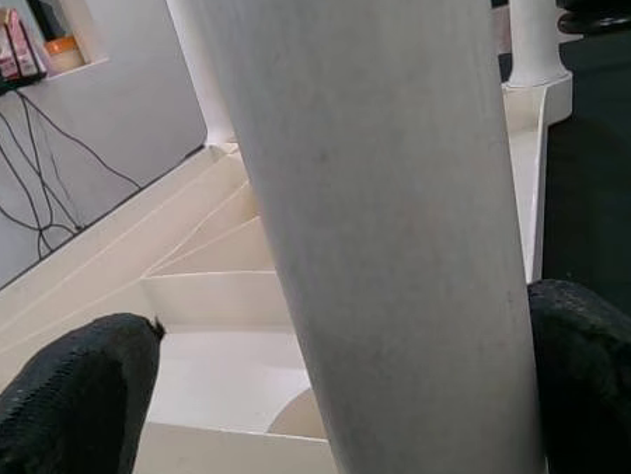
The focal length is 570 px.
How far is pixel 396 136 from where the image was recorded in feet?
0.21

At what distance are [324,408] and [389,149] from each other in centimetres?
3.9

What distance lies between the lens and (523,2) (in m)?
0.46

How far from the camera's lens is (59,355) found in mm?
74

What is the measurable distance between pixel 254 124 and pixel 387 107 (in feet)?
0.05

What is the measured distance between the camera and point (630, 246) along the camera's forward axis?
26.1 centimetres

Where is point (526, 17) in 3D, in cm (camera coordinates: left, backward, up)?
(-16.3, -46.0, 17.0)

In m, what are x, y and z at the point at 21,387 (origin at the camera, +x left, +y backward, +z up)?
(0.036, -0.067, -0.018)

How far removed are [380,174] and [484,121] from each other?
1.4 centimetres

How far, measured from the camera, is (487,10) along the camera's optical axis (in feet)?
0.23

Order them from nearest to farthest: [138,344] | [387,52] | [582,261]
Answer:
[387,52]
[138,344]
[582,261]

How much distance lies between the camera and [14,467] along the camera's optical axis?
0.189ft

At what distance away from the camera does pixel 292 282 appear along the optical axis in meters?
0.08

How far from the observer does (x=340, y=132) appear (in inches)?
2.59

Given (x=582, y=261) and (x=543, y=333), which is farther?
(x=582, y=261)

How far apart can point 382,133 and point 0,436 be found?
5.4 cm

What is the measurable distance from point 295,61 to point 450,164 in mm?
21

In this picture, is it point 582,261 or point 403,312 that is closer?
point 403,312

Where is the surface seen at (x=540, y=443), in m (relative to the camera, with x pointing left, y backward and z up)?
(-0.033, -0.084, -0.030)

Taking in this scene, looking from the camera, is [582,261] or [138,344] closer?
[138,344]

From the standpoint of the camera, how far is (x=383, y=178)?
0.07 m

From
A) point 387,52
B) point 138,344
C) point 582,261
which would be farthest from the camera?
point 582,261

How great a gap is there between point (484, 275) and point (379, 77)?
27 mm
